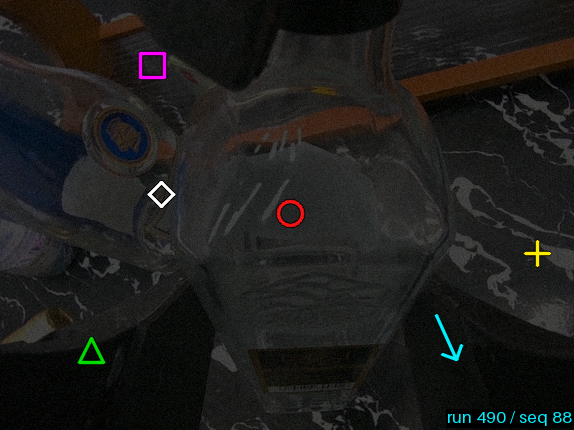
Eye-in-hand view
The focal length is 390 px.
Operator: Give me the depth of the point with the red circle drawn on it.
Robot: 8.5 cm
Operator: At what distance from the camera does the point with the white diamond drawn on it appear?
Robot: 21.6 cm
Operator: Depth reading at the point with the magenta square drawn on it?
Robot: 40.7 cm
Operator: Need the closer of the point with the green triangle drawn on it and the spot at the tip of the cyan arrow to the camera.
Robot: the point with the green triangle drawn on it
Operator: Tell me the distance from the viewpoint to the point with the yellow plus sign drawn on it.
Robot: 24.1 cm
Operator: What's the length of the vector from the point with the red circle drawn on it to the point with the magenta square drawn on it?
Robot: 38.2 cm
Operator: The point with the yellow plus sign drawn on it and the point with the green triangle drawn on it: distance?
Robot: 26.4 cm
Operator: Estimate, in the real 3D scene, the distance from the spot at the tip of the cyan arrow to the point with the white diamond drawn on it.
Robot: 17.3 cm
